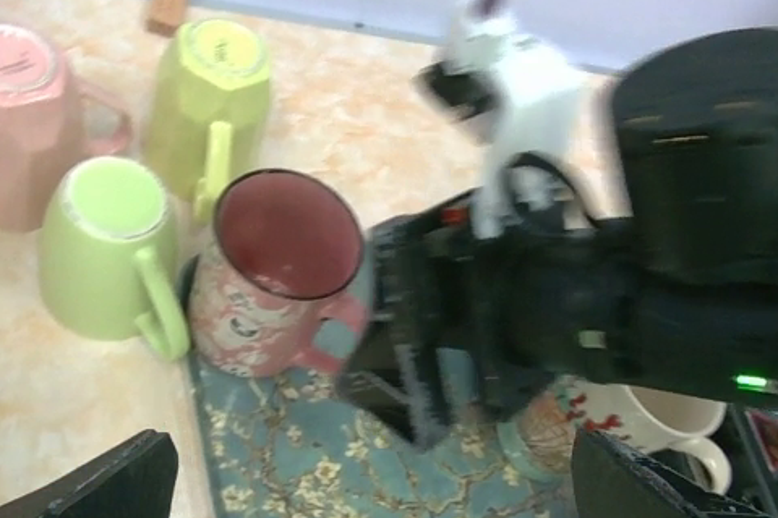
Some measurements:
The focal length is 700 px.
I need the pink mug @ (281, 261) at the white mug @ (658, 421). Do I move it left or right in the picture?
Right

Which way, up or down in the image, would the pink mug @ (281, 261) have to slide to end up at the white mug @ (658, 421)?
Down

